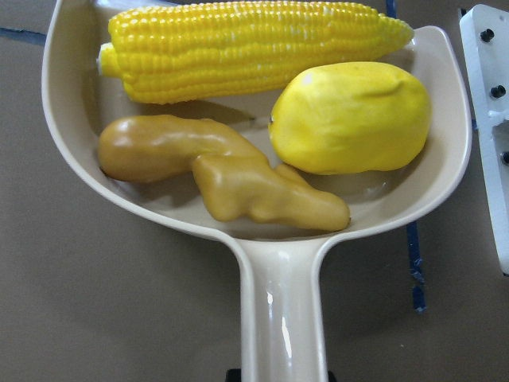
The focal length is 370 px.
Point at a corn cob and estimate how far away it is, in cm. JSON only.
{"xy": [177, 53], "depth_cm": 18.6}
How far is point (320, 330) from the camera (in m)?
0.132
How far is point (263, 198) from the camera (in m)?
0.183
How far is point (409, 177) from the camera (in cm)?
21.5
